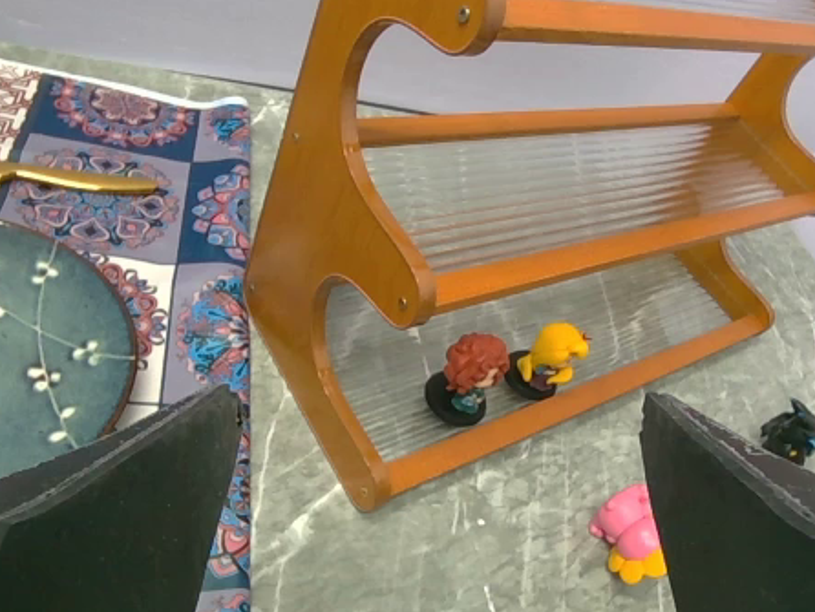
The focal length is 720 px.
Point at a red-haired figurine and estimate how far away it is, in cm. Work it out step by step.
Pixel: (476, 360)
Endpoints: (444, 420), (488, 334)
Apparent size = √((488 − 444)² + (420 − 334)²) = 97 px
Actual size ≈ 6.8 cm
Distance = focal length × actual size ÷ apparent size = 720 × 6.8 ÷ 97 = 50.5 cm
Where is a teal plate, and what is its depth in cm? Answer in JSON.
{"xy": [8, 333], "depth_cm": 42.1}
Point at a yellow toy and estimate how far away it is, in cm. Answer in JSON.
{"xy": [539, 369], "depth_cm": 52.9}
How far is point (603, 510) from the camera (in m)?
0.500
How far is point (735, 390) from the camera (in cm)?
68.4
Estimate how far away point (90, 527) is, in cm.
9.1
